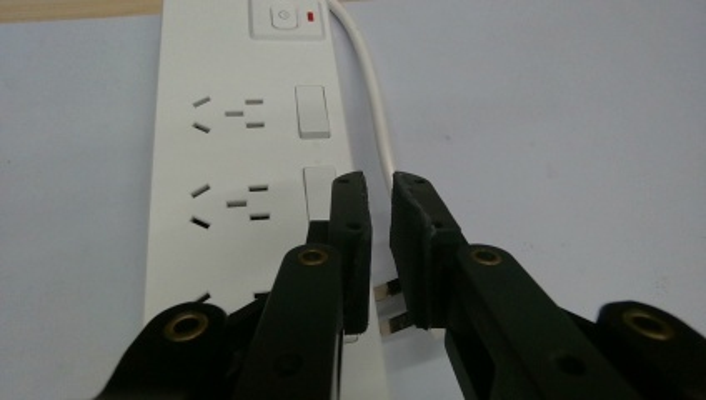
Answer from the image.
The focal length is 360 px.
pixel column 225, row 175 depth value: 154 mm.
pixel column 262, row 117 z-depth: 168 mm.
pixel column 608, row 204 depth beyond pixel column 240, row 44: 29 mm.
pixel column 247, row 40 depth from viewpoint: 184 mm.
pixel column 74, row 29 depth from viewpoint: 198 mm.
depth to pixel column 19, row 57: 186 mm.
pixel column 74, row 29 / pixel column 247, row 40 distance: 102 mm.
